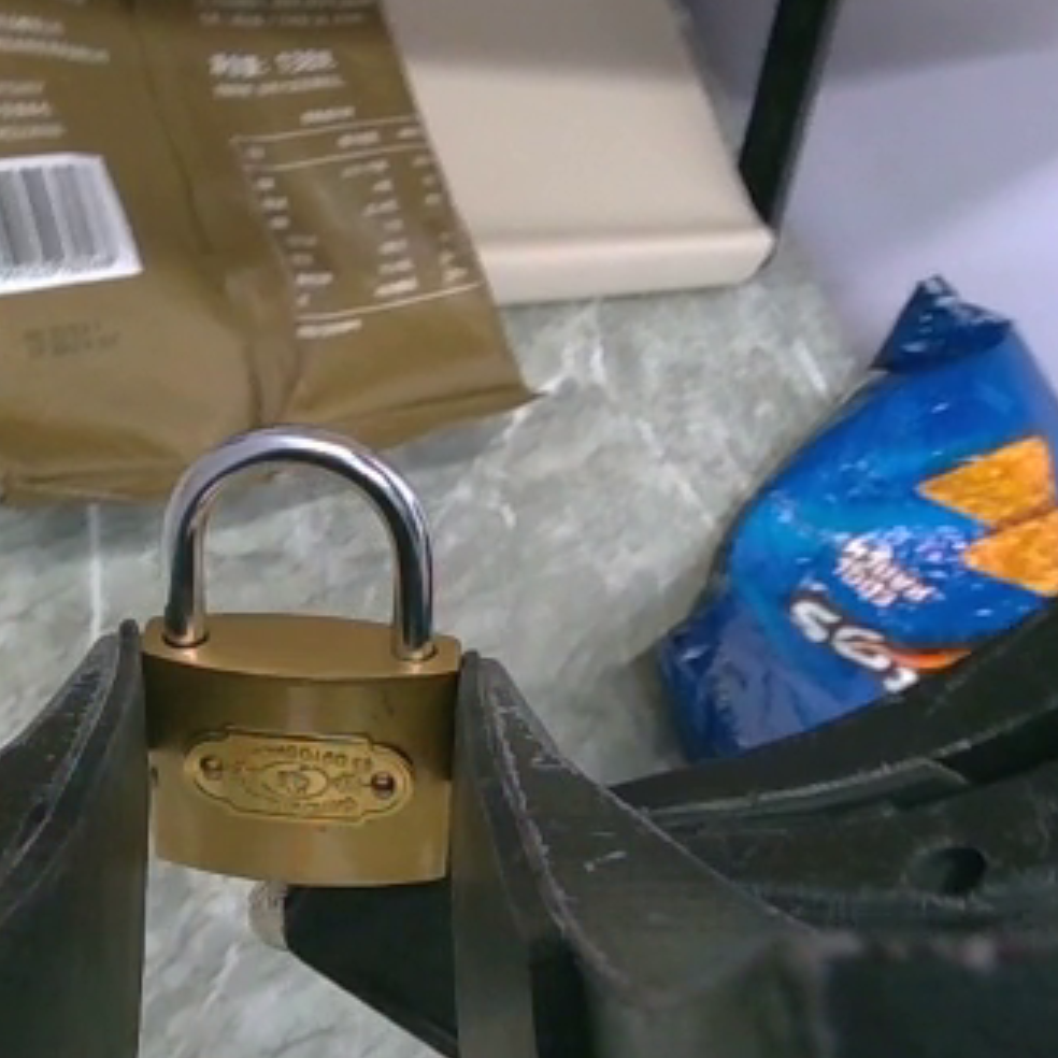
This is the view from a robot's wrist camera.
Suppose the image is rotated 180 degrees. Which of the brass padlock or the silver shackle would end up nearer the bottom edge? The silver shackle
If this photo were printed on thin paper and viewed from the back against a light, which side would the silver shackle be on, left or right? Right
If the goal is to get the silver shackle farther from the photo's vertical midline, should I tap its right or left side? Right
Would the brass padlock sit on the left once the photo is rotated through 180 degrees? No
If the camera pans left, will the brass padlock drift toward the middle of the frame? Yes
